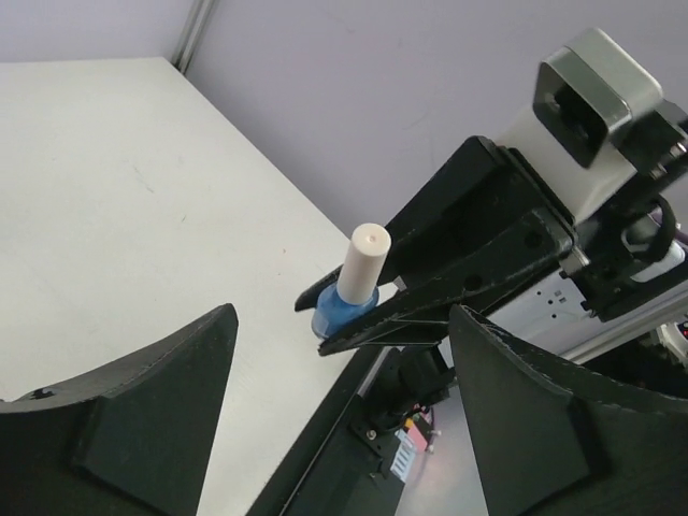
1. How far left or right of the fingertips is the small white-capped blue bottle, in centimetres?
0.4 centimetres to the right
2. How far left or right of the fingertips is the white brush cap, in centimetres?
1.1 centimetres to the right
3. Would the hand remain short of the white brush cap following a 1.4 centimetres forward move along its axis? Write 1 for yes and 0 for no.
1
